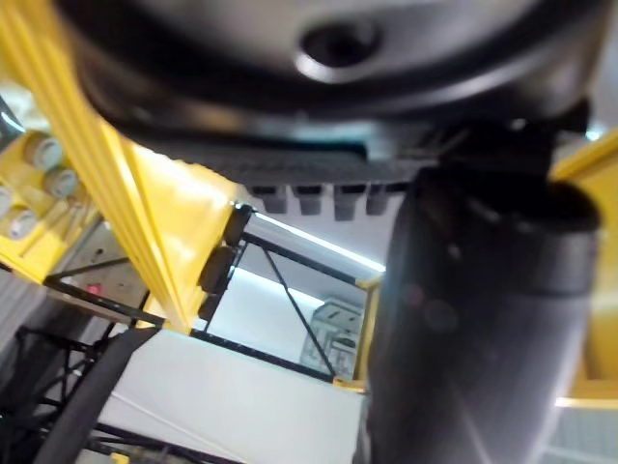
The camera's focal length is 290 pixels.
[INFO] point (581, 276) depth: 4cm
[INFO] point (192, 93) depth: 4cm
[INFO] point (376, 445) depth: 7cm
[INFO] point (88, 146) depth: 18cm
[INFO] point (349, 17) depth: 4cm
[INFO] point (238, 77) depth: 4cm
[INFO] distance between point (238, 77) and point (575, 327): 6cm
